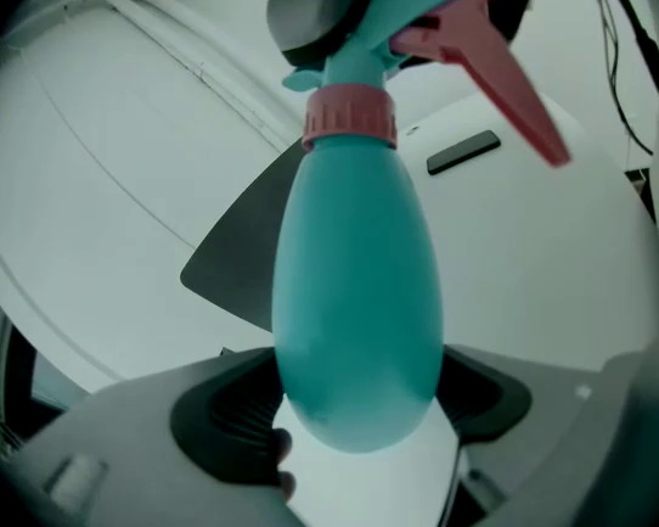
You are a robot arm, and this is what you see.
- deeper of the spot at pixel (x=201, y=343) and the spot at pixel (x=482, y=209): the spot at pixel (x=201, y=343)
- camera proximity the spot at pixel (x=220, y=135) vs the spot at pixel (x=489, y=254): the spot at pixel (x=489, y=254)
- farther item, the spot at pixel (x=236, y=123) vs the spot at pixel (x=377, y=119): the spot at pixel (x=236, y=123)
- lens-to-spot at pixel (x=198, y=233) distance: 51.4 cm
